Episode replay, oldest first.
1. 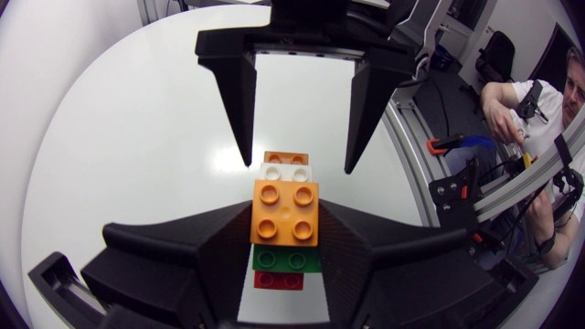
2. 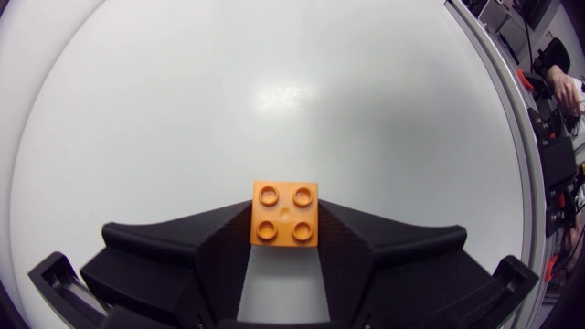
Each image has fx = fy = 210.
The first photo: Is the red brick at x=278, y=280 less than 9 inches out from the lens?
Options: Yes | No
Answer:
Yes
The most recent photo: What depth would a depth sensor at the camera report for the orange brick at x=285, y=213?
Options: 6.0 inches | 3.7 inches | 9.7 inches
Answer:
3.7 inches
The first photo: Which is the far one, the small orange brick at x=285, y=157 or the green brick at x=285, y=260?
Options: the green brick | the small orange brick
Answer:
the small orange brick
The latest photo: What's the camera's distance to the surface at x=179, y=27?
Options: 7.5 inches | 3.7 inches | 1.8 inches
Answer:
7.5 inches
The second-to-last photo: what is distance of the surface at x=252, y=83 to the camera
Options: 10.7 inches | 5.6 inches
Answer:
5.6 inches
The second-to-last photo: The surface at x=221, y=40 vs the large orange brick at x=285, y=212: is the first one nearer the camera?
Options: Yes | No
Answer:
No
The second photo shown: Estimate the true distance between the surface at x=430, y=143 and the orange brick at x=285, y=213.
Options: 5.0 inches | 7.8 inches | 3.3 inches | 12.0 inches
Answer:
5.0 inches
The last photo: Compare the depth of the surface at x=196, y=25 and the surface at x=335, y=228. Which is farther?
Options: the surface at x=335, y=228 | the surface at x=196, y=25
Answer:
the surface at x=196, y=25
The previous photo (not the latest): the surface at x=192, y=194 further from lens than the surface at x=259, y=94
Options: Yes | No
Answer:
No
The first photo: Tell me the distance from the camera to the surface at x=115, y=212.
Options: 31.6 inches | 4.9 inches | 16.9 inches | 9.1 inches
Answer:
9.1 inches
